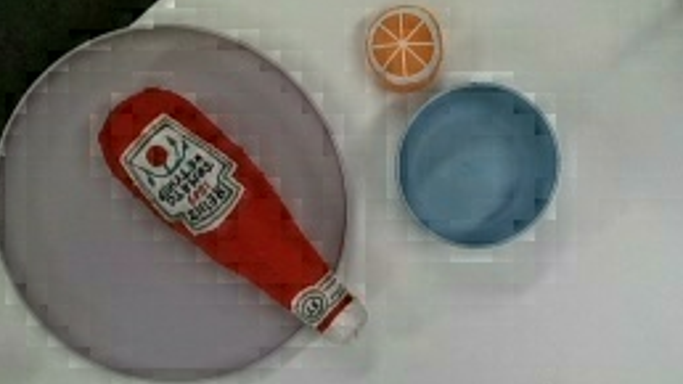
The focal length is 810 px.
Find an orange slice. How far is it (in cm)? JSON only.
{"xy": [403, 48], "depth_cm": 56.8}
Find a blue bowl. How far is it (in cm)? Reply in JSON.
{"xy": [480, 162], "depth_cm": 57.8}
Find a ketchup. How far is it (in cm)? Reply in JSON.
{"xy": [223, 213], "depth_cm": 53.1}
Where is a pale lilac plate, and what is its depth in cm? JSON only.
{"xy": [78, 292], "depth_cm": 58.4}
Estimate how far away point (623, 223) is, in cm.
60.0
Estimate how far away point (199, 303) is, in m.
0.588
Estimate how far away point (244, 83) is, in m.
0.575
